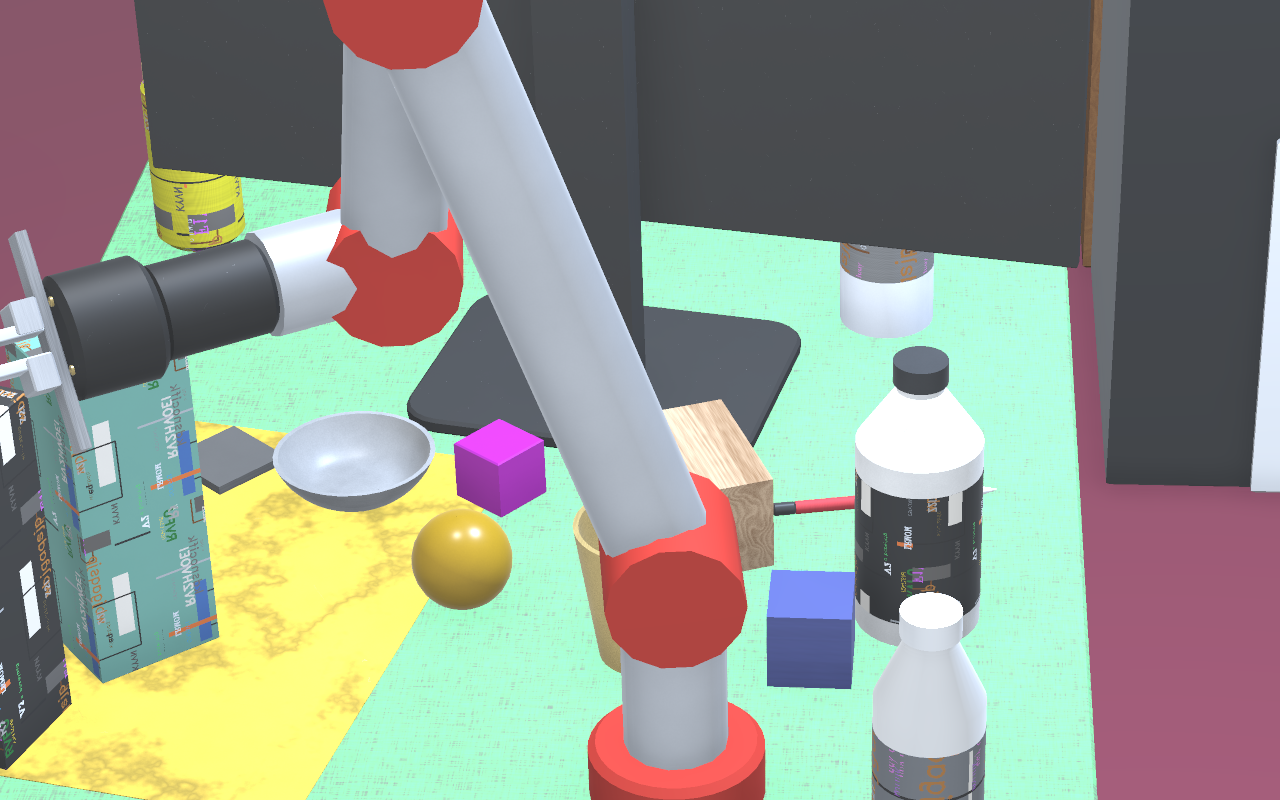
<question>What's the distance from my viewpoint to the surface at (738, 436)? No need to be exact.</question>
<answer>1.9 metres</answer>
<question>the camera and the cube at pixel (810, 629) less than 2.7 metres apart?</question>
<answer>yes</answer>
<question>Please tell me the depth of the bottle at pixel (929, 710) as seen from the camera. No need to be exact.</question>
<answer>1.6 metres</answer>
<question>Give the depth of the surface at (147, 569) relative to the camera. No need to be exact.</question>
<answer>1.8 metres</answer>
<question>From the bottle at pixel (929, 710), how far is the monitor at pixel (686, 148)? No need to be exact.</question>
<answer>0.5 metres</answer>
